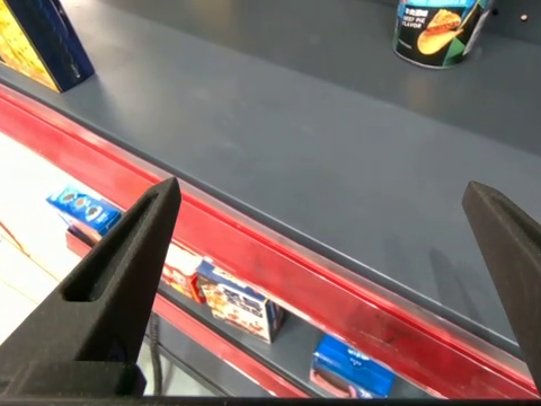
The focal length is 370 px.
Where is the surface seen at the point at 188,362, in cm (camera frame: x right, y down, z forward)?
(-19.8, 39.4, 92.4)

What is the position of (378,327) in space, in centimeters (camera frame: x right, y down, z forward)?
(5.8, 6.7, 19.4)

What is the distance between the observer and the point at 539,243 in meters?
0.09

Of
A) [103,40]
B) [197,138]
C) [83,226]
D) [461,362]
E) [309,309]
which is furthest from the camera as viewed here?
[83,226]

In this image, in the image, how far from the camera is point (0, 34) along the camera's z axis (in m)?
0.29

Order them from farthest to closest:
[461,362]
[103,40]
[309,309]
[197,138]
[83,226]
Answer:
1. [83,226]
2. [103,40]
3. [197,138]
4. [309,309]
5. [461,362]

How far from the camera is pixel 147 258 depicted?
0.10 m

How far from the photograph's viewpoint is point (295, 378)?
19.62 inches

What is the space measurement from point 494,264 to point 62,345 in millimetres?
107

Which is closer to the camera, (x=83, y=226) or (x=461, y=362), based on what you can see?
(x=461, y=362)

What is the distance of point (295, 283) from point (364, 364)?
0.25 metres

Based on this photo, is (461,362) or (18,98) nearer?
(461,362)

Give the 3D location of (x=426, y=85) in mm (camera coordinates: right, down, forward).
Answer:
(128, -97, 292)

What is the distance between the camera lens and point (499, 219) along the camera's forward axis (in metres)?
0.10

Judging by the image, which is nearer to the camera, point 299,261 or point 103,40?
point 299,261

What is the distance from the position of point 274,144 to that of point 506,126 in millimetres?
172

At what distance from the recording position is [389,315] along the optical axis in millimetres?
189

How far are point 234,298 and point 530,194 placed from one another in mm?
361

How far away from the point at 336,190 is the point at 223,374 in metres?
0.79

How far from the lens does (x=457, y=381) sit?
0.18 metres

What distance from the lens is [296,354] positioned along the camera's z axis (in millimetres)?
518

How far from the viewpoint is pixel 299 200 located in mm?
230

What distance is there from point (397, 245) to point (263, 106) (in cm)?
14.9
